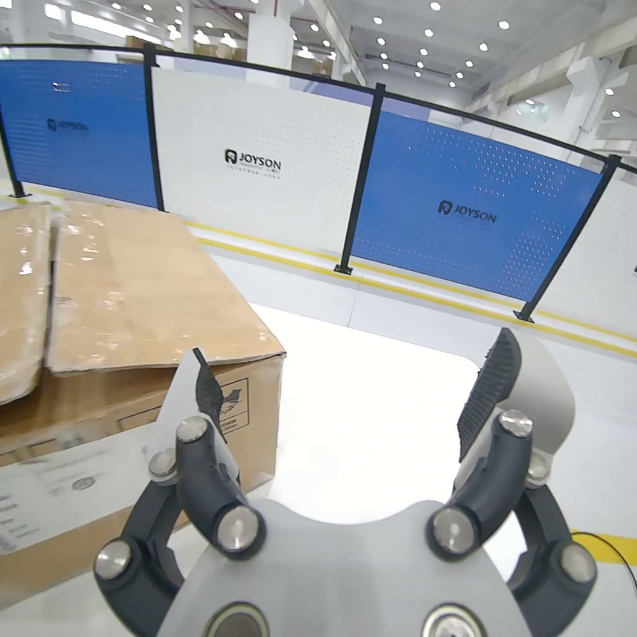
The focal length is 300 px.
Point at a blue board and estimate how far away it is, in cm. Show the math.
Position in the image: (467, 209)
Endpoints: (366, 182), (568, 235)
Size in pixels = sqrt((568 - 366)**2 + (235 - 182)**2) = 209 px
Physical size ~ 141.7 cm
Depth = focal length * physical size / size in pixels = 300 * 141.7 / 209 = 203.4 cm
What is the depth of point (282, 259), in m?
2.068
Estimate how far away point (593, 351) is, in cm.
203.6
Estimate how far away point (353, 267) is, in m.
2.250
